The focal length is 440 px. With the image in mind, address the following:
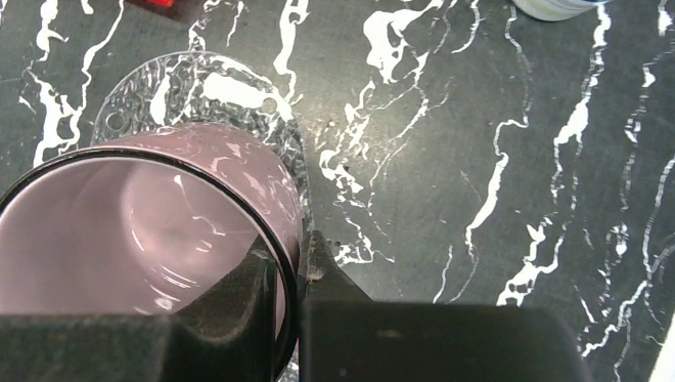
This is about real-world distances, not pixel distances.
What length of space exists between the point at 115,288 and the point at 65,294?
0.018 meters

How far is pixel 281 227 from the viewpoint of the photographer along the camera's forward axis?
121 millimetres

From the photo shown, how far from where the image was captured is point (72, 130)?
235 millimetres

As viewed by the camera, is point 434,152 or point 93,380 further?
point 434,152

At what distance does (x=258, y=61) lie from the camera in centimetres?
24.4

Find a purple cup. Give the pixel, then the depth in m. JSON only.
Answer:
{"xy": [141, 235], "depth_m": 0.166}

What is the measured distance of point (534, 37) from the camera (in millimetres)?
262

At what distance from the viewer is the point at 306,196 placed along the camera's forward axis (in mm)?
255

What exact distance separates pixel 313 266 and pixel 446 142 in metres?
0.178

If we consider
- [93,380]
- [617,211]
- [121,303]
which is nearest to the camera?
[93,380]

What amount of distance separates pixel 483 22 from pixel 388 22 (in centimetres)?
5.6

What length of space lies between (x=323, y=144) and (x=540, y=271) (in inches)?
6.12

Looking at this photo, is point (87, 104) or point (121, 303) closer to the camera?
point (121, 303)

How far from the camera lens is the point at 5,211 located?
11.0cm

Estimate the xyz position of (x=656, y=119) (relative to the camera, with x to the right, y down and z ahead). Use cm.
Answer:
(19.4, -4.4, 27.8)

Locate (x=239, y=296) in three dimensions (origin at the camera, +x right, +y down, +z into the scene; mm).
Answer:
(-19, 20, 86)

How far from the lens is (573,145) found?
27.3 centimetres

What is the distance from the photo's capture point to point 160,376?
34 millimetres
